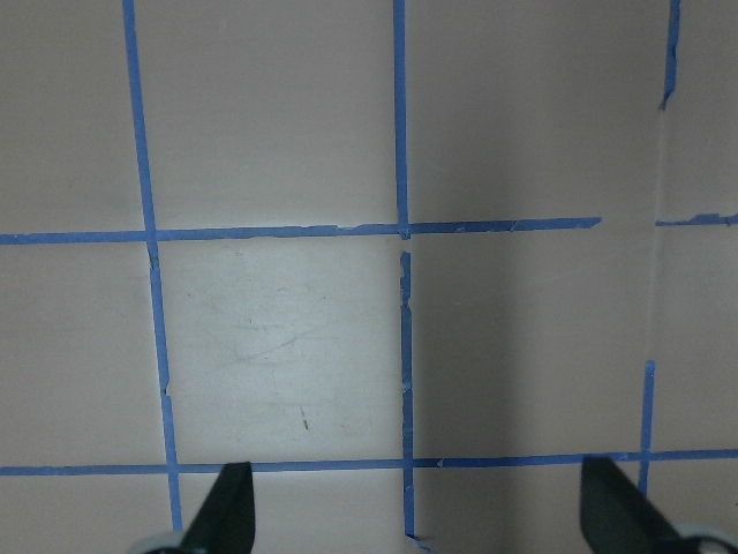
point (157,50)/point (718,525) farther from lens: point (718,525)
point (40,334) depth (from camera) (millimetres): 523
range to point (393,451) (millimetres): 543
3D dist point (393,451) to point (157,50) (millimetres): 441
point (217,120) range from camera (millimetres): 487
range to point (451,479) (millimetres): 548
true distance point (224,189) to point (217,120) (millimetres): 62
